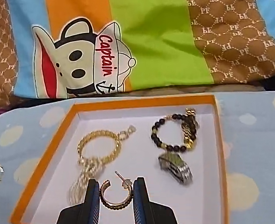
Distance of the surface at column 58, row 123 from the lens?
Answer:
39.1 cm
Distance of the surface at column 8, row 221 from the lens?
Answer:
24.7 cm
Distance of the surface at column 143, row 214 from the lens?
Answer:
9.2 cm
Distance of the surface at column 8, row 85 from the lens?
Answer:
51.3 cm
Distance of the surface at column 148, row 81 from the lens?
Answer:
46.3 cm
Distance of the surface at column 96, row 195 from the lens?
Answer:
10.4 cm
Please report the distance between the lens and the surface at column 183, row 14.
Answer:
44.0 cm
